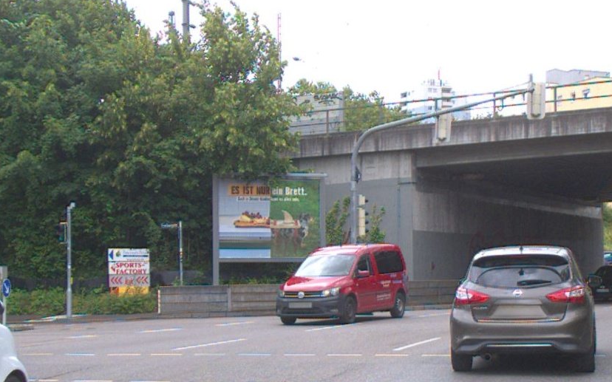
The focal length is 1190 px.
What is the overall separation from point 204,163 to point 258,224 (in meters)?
2.66

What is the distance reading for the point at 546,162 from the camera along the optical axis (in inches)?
1750

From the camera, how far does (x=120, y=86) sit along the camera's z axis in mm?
40071

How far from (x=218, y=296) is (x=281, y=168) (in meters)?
5.24

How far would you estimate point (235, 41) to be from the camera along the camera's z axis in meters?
41.6

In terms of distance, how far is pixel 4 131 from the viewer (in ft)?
131

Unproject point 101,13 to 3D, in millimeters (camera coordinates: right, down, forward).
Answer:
(-7342, -6067, 43475)

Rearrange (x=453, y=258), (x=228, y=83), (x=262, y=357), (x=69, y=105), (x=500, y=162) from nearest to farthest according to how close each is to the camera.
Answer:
1. (x=262, y=357)
2. (x=228, y=83)
3. (x=69, y=105)
4. (x=500, y=162)
5. (x=453, y=258)

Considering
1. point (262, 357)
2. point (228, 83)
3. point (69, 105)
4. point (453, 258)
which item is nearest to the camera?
point (262, 357)

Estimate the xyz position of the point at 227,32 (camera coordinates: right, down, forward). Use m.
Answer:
(-2.67, -5.15, 41.20)

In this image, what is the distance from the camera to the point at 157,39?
42144 millimetres

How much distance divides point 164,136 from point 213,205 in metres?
4.32

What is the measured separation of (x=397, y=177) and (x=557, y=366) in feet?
97.0

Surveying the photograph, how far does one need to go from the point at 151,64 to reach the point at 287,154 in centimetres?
762

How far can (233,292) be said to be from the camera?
36.7 metres

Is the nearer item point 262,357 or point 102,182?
point 262,357

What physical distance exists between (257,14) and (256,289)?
10.5 metres

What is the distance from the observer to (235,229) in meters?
39.8

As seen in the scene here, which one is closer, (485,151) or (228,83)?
(228,83)

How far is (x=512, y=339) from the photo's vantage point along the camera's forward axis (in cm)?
1370

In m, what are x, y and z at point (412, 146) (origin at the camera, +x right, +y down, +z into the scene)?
(3.95, -1.57, 43.96)

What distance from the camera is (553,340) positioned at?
1361cm

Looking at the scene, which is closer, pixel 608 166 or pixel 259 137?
pixel 259 137
